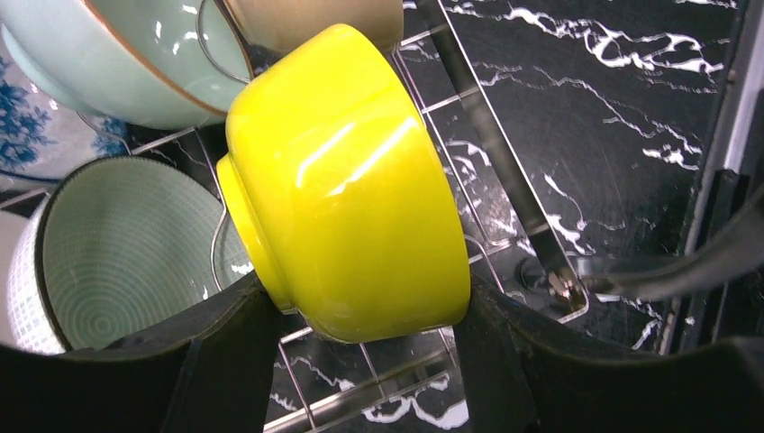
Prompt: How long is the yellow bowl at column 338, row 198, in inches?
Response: approximately 3 inches

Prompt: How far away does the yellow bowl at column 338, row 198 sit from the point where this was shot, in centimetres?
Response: approximately 9 centimetres

